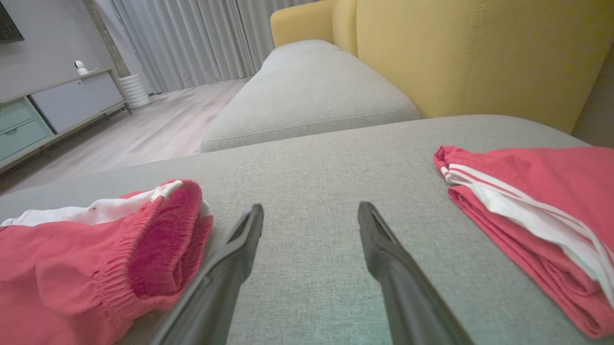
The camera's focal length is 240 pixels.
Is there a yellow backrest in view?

Yes.

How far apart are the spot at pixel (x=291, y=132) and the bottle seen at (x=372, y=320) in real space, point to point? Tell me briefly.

I'd need a view that shows the bottle, and this one doesn't.

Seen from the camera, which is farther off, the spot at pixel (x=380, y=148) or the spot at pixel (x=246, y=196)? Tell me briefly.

I think the spot at pixel (x=380, y=148).

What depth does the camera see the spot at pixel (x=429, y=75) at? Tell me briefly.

That's 0.540 metres.

